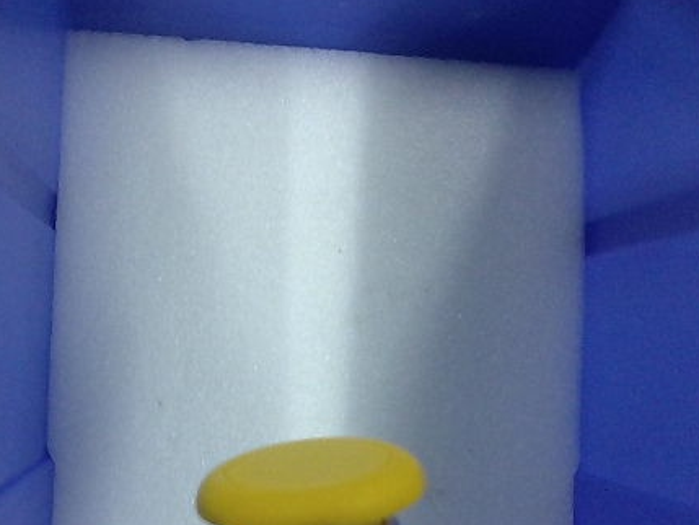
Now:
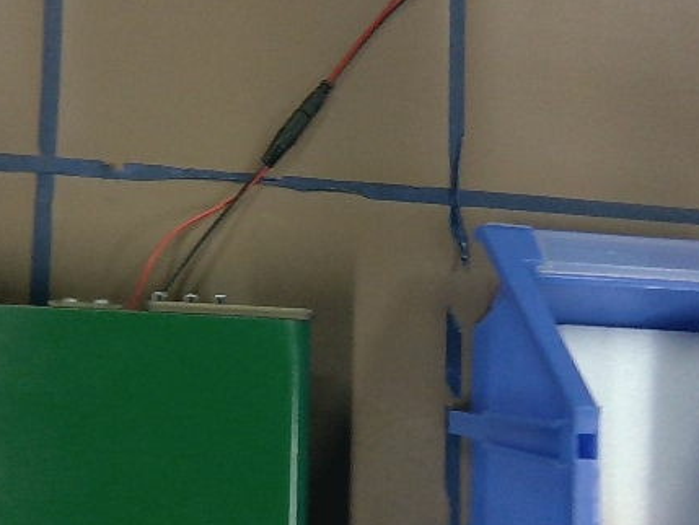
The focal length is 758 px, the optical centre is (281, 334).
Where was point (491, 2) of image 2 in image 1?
out of view
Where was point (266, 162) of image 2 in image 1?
out of view
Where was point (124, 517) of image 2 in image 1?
out of view
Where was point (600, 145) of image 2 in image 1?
out of view
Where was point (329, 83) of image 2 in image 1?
out of view
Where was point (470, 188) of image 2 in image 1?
out of view
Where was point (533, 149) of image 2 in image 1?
out of view
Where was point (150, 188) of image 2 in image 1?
out of view
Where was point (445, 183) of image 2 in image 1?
out of view
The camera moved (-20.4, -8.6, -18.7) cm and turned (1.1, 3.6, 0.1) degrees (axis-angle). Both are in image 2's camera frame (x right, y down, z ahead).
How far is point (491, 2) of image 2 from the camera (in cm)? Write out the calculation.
In image 1: out of view, so can't triangulate
Estimated depth ≈ 46.4 cm
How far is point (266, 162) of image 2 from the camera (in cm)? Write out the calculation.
In image 1: out of view, so can't triangulate
Estimated depth ≈ 43.3 cm
